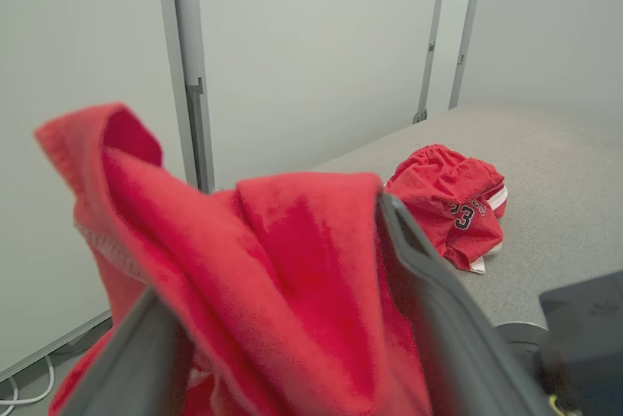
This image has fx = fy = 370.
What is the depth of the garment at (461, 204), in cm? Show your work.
Real size ≈ 15.5 cm
Edges: (411, 155), (500, 243)
Size in the image = √((500 − 411)² + (243 − 155)²) = 125 px
Distance = focal length × real size / size in the image = 370 × 15.5 / 125 = 45.9 cm
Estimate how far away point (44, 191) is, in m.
0.59
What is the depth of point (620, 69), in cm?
116.7
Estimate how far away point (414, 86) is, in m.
1.51
